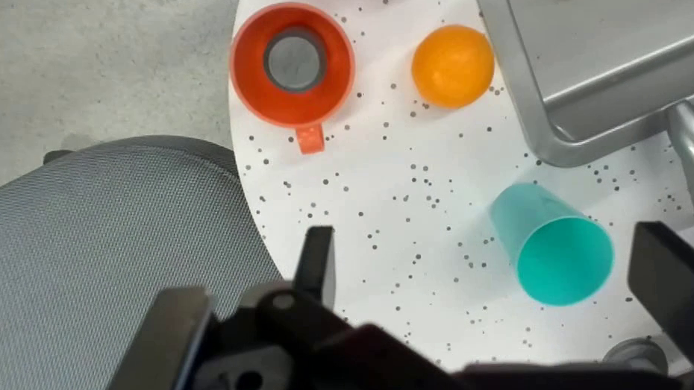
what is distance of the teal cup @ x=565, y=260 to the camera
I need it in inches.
Around 10.9 inches
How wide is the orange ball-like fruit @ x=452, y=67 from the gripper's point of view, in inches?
Around 1.6 inches
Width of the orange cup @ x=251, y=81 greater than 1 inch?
Yes
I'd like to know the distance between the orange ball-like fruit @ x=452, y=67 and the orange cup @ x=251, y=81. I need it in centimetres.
Around 9.7 centimetres
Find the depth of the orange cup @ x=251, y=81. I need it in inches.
Around 10.3 inches
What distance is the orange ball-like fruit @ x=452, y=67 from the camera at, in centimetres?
Around 26.5 centimetres
